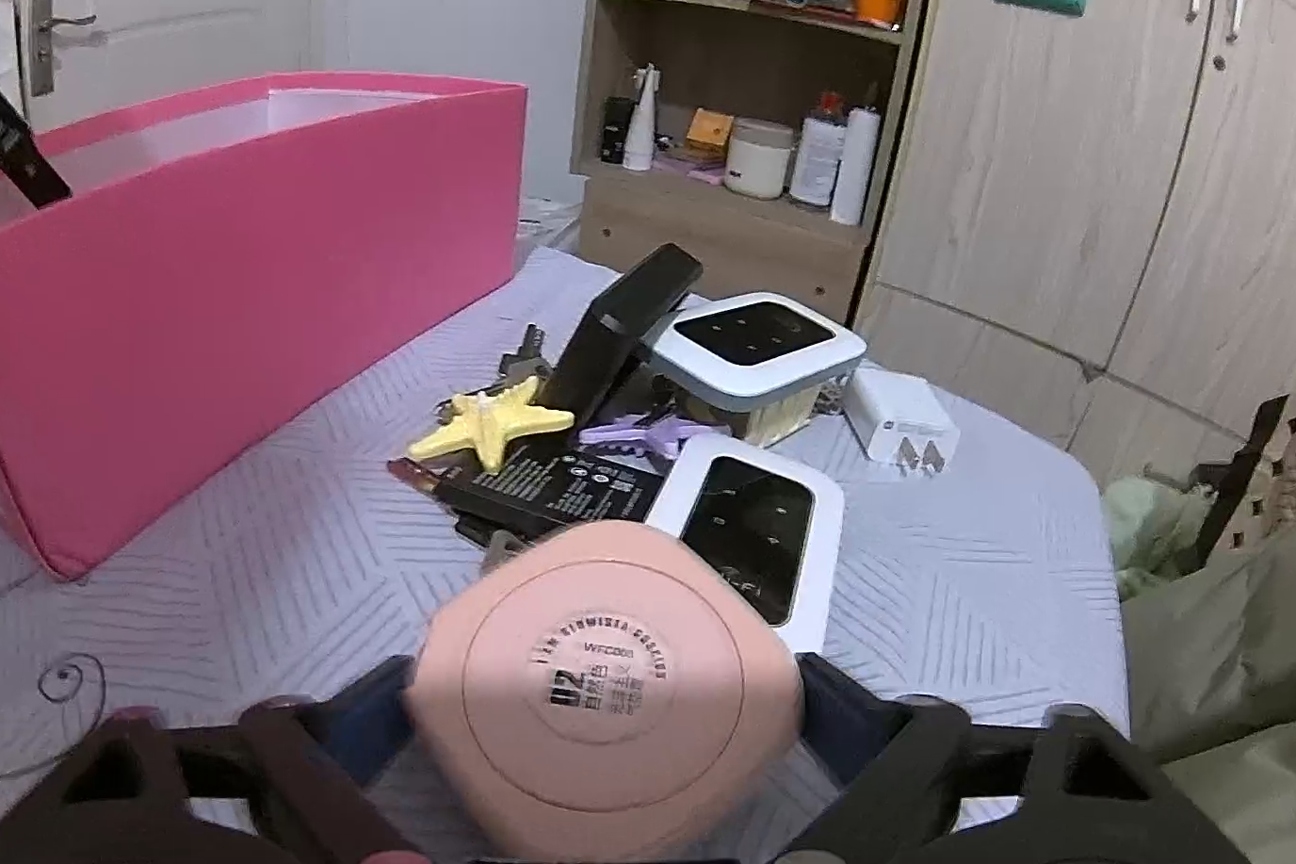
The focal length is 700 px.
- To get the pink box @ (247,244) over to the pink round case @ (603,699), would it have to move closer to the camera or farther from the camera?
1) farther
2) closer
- 2)
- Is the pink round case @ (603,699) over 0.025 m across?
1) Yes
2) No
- 1)
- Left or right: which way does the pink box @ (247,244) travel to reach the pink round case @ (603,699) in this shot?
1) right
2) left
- 1)
